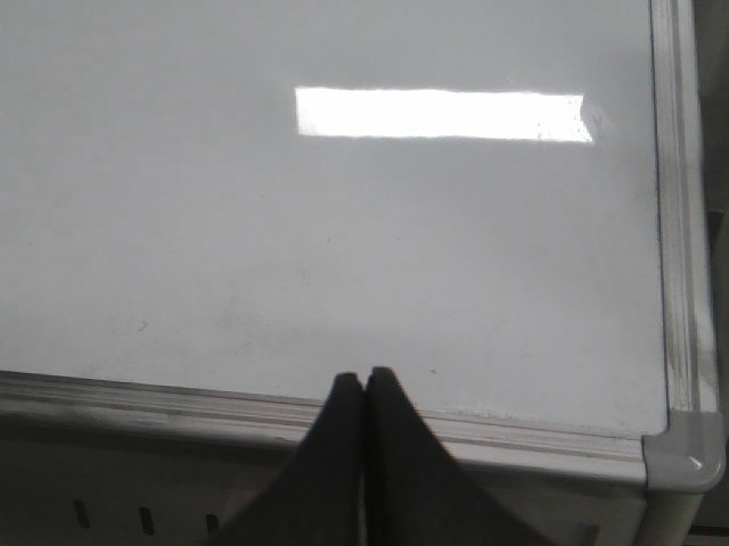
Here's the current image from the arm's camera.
axial distance tip to the whiteboard near <285, 228>:
153 mm.
the whiteboard near <285, 228> sideways distance from gripper:
38 mm left.
